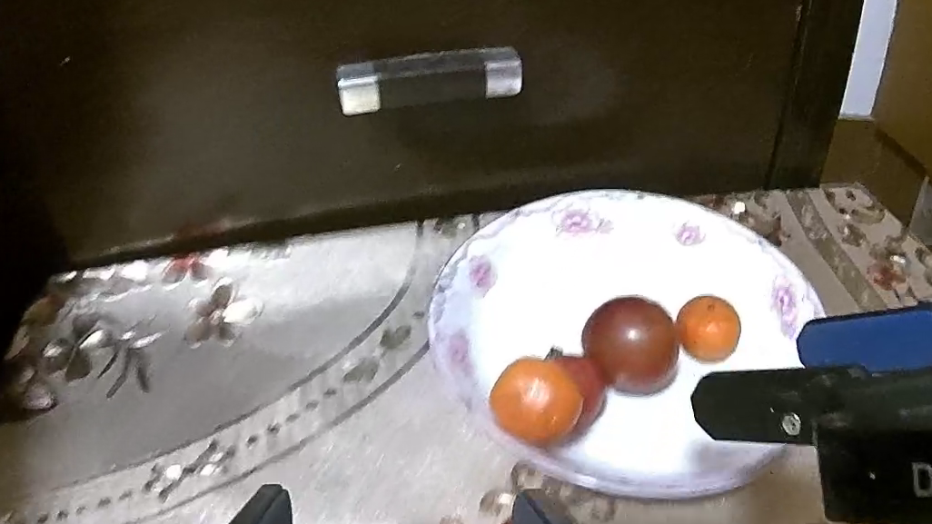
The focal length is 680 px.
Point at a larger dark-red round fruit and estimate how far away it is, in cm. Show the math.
Pixel: (630, 335)
Edge pixels: (602, 305), (668, 383)
Span in the image = sqrt((668 - 602)^2 + (383 - 305)^2) = 102 px
Actual span: about 4.1 cm
Distance = focal length * actual span / span in the image = 680 * 4.1 / 102 = 27.3 cm
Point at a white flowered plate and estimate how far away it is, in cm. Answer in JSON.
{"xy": [520, 291], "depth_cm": 31.9}
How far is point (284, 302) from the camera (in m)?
0.342
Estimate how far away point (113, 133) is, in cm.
31.7
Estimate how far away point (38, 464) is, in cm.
28.0
